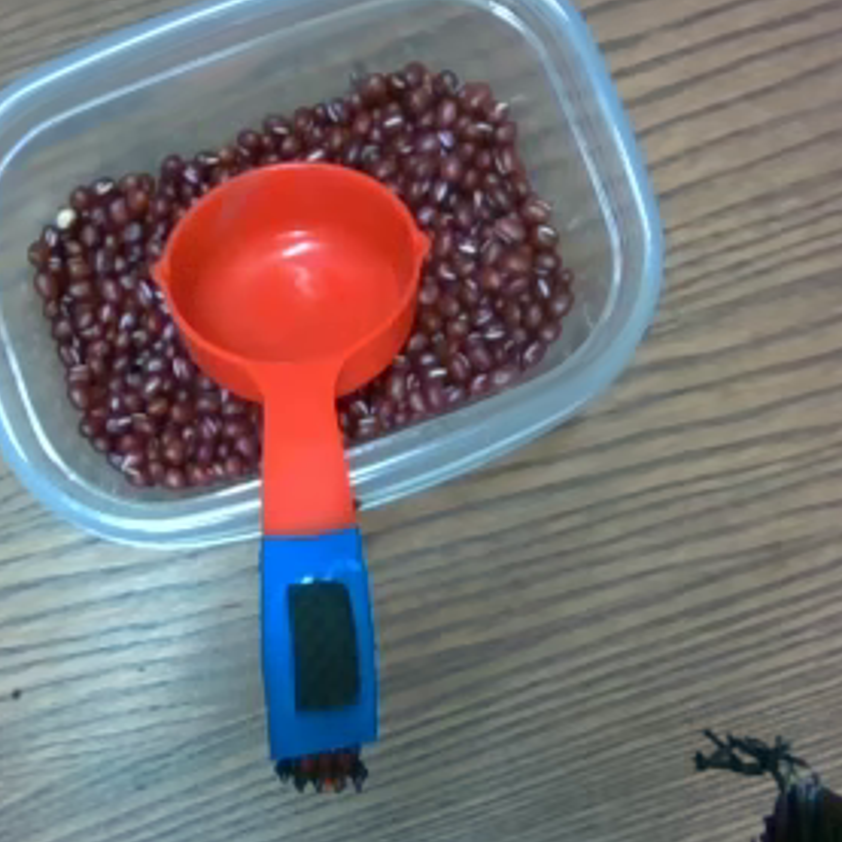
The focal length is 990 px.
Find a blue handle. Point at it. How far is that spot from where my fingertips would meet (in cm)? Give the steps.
Where the fingertips would meet: at (284, 831), depth ≈ 9.5 cm
Blue handle: at (317, 621), depth ≈ 20.0 cm
Ahead = object depth − fingertip depth = 20.0 − 9.5 = 10.5 cm
Right of the fingertips ≈ 0.6 cm
Down from the fingertips ≈ -0.4 cm
Straight-line distance = √(ahead² + right² + down²) = √(10.5² + 0.6² + (-0.4)²) = 10.5 cm
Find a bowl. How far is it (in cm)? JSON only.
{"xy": [448, 4], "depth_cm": 23.5}
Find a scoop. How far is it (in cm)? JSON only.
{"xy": [290, 259], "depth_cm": 26.8}
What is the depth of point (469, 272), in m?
0.26
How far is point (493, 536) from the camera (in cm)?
29.2
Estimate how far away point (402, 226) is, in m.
0.25
